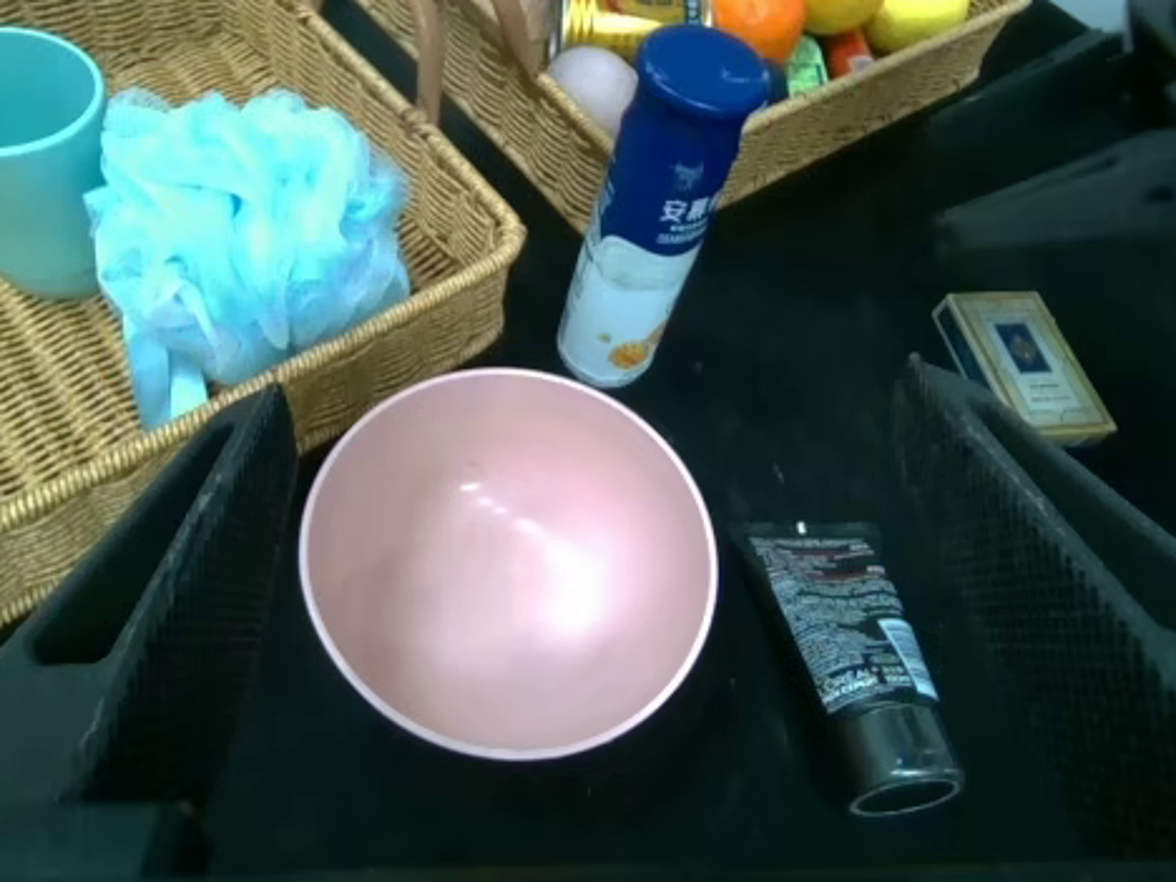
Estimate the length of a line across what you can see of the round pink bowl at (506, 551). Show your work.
True size ≈ 14.7 cm
Edges: (364, 420), (654, 709)
Apparent size = √((654 − 364)² + (709 − 420)²) = 409 px
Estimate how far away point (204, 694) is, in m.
0.089
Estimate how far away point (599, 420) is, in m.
0.331
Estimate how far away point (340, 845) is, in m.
0.292
